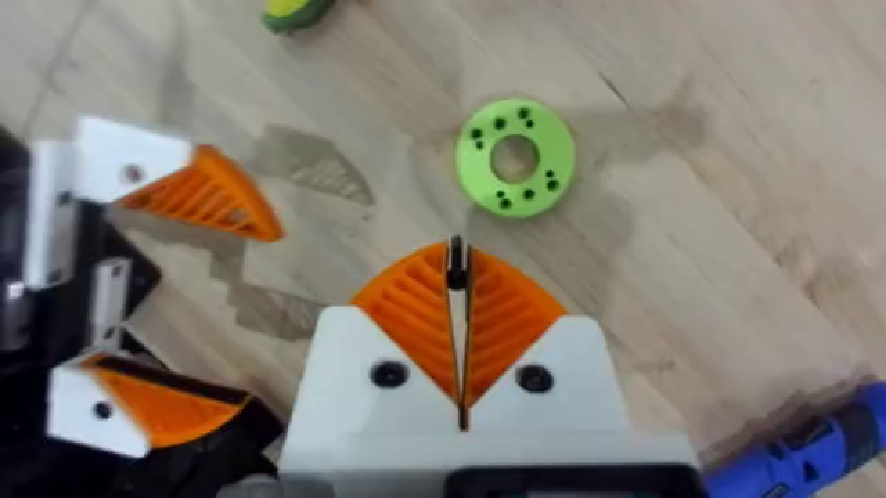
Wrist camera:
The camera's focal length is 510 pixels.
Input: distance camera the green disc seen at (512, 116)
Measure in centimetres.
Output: About 37.4 cm.
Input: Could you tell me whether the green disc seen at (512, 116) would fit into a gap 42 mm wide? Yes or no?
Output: No.
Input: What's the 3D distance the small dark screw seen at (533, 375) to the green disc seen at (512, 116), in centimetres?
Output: Close to 28.6 cm.
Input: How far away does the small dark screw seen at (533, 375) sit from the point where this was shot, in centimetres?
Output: About 11.8 cm.
